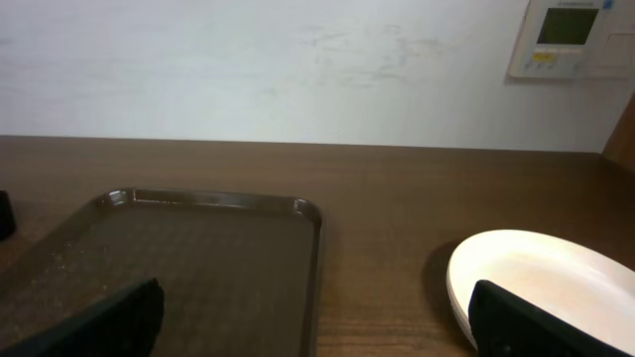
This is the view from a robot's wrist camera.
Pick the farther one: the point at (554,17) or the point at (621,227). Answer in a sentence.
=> That's the point at (554,17).
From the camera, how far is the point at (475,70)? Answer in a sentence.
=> Its depth is about 57.3 cm.
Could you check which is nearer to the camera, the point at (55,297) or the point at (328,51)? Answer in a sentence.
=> The point at (55,297) is closest.
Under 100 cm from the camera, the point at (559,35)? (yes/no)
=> yes
